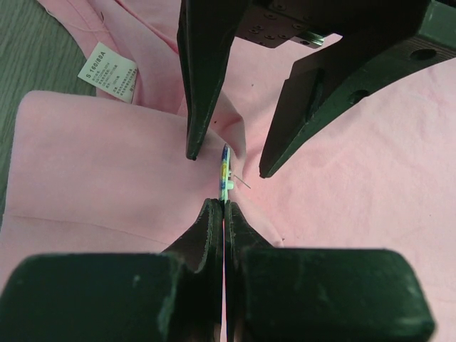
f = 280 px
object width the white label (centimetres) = 3.8
